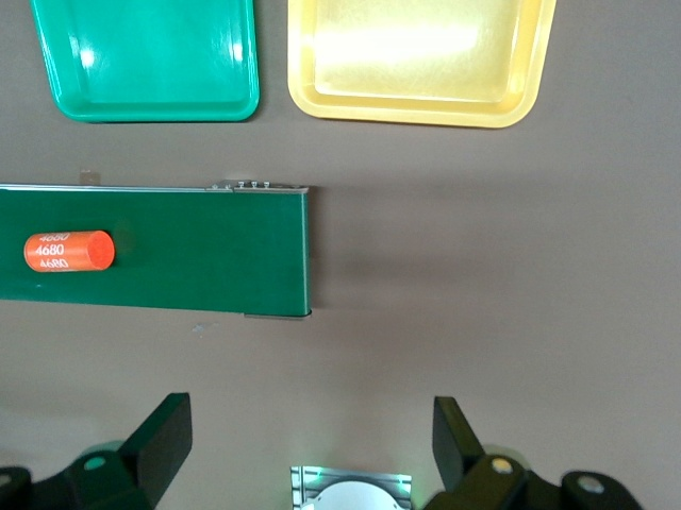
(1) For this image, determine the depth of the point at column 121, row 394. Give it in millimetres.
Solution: 667 millimetres.
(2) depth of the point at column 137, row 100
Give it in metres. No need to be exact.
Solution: 0.50 metres.
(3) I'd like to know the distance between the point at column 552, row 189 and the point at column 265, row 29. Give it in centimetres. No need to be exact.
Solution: 38 centimetres.
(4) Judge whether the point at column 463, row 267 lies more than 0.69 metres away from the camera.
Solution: Nope.
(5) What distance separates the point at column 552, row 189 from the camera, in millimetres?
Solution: 480 millimetres.
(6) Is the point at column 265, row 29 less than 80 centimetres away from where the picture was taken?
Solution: Yep.
